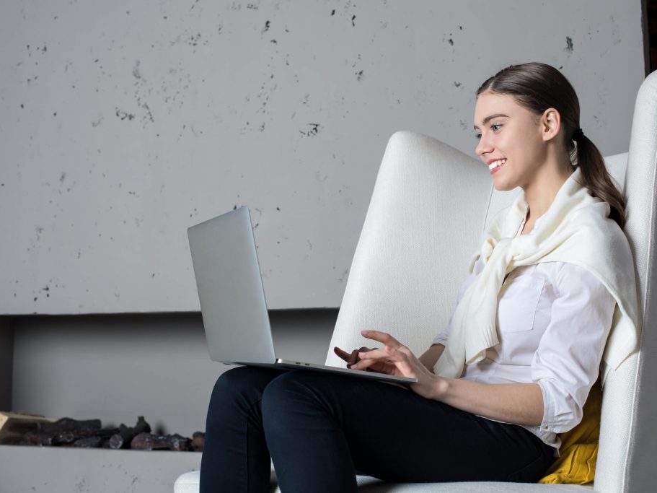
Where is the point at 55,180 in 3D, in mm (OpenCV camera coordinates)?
(-982, -236, 2726)

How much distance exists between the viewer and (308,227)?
2392mm

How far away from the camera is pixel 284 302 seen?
7.86 feet

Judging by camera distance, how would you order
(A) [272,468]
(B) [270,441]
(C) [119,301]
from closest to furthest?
(B) [270,441], (A) [272,468], (C) [119,301]

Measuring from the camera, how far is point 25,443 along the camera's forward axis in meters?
2.71

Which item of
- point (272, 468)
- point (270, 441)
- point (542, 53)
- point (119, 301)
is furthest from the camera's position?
point (119, 301)

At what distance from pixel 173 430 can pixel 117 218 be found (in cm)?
83

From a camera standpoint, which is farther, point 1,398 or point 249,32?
point 1,398

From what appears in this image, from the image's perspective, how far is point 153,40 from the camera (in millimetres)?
2636

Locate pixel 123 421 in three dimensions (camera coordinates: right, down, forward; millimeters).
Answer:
(-790, 674, 2924)

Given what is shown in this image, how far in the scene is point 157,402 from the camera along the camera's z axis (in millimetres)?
2885

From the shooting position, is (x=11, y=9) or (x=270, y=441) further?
(x=11, y=9)

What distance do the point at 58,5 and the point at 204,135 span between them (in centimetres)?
80

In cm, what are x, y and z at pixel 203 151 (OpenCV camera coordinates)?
(-42, -32, 253)

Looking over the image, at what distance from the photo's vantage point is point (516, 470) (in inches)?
44.4

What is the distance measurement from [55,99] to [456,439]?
2.20 meters

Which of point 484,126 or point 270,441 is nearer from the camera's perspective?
point 270,441

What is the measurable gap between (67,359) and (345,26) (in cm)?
171

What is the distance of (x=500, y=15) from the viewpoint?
2.23m

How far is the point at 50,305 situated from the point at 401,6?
5.18ft

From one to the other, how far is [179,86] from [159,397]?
1165 millimetres

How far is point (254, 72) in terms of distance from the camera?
249cm

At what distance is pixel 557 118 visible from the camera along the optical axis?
135 cm
